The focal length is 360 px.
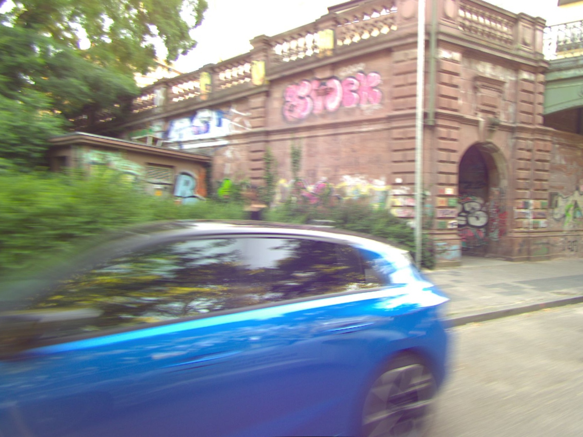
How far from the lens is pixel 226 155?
45.1 feet

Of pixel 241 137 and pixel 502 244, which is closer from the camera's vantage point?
pixel 502 244

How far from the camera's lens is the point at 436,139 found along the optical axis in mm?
9855

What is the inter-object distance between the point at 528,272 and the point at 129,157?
12.1 meters

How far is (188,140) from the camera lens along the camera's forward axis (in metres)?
14.7

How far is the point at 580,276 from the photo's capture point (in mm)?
8647

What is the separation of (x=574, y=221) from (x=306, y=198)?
10192 mm

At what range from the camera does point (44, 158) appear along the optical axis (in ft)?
38.7

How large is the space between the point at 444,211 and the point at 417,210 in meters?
0.88

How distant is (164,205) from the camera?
31.4 ft

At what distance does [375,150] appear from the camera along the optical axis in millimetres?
10682

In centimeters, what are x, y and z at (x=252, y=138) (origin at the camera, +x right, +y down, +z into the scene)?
(-135, -274, 1289)

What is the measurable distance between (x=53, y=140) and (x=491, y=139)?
43.1 ft

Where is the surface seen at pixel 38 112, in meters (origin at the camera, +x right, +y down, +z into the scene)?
(-7.43, -3.00, 11.12)

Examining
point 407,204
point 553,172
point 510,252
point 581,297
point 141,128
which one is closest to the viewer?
point 581,297

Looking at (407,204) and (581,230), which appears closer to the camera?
(407,204)

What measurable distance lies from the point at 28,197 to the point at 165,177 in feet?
22.4

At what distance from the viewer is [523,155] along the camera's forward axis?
11273mm

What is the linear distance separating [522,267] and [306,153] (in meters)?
7.31

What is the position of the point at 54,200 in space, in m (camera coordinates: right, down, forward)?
(-4.17, -0.30, 6.64)

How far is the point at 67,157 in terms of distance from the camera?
1080cm

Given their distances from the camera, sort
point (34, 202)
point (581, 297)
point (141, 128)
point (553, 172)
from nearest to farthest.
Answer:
point (34, 202), point (581, 297), point (553, 172), point (141, 128)

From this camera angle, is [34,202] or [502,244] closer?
[34,202]
